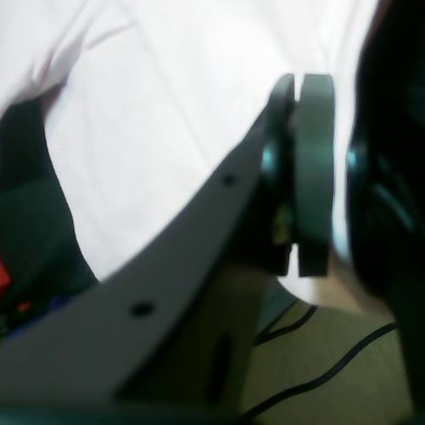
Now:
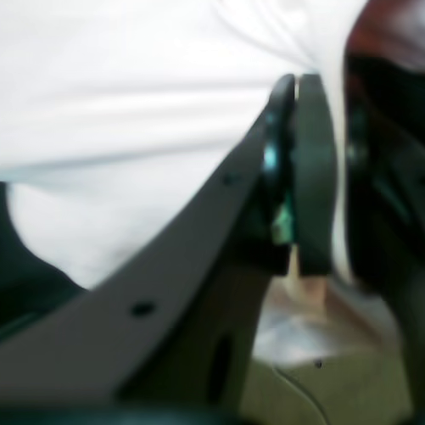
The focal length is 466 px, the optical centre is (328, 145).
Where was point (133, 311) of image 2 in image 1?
on the gripper
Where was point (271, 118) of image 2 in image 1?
on the gripper
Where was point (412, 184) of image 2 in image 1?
on the gripper
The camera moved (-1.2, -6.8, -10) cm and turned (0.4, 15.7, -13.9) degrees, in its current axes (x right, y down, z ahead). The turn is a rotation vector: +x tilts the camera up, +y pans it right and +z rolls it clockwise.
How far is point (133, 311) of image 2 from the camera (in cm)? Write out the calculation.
Match in image 1: it moves with the camera, so can't triangulate
Estimated depth ≈ 5.8 cm
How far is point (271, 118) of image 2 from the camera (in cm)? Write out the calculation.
Match in image 1: it moves with the camera, so can't triangulate
Estimated depth ≈ 9.7 cm
